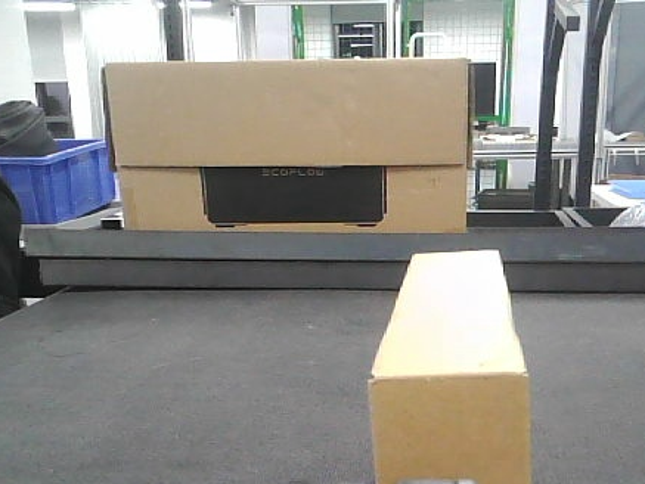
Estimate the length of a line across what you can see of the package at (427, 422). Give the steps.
True size ≈ 4.2 cm
Endpoints: (372, 425), (529, 418)
Size in the image = √((529 - 372)² + (425 - 418)²) = 157 px
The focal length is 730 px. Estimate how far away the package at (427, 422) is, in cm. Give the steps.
Depth = focal length · true size / size in the image = 730 · 4.2 / 157 = 19.5 cm
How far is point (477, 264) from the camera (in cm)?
36.7
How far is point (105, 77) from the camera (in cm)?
92.4
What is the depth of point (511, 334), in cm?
23.1
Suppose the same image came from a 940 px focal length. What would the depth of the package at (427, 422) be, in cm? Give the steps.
Depth = focal length · true size / size in the image = 940 · 4.2 / 157 = 25.1 cm
